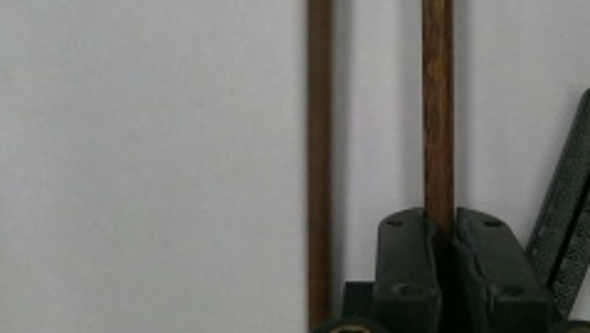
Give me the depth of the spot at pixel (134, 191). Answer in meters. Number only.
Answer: 0.118
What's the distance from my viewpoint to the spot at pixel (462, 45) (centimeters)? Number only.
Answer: 11.0
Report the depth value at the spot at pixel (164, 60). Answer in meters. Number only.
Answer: 0.122
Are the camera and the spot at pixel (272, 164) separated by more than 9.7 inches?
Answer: no
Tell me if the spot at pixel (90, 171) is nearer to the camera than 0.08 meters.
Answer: no
